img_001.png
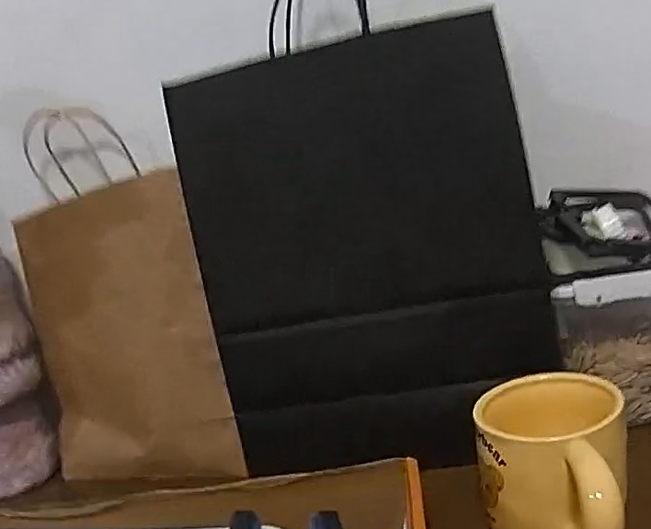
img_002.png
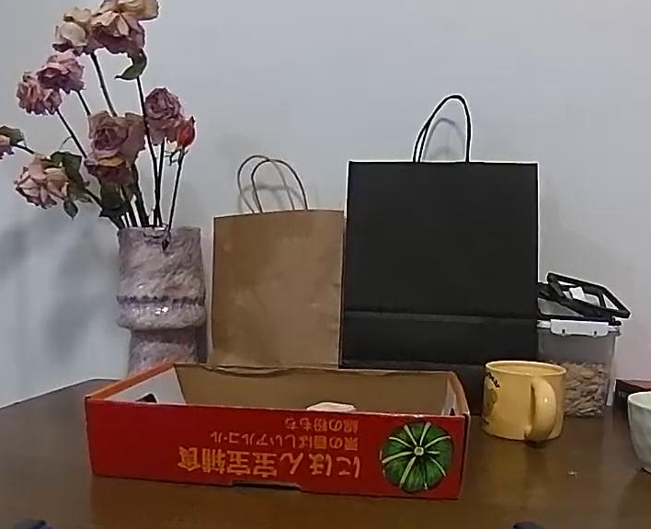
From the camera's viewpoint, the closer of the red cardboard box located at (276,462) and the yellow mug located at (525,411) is the red cardboard box.
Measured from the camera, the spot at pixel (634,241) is 0.924 m away.
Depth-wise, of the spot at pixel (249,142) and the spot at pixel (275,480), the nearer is the spot at pixel (275,480).
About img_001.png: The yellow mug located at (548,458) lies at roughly 0.355 m from the camera.
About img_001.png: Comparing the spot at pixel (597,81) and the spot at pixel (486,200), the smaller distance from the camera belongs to the spot at pixel (486,200).
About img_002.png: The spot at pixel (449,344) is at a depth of 0.865 m.
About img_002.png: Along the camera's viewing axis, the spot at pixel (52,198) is 0.900 m out.
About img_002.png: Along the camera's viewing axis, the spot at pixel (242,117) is 1.050 m out.
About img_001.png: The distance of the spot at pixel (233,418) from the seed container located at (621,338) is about 0.318 m.
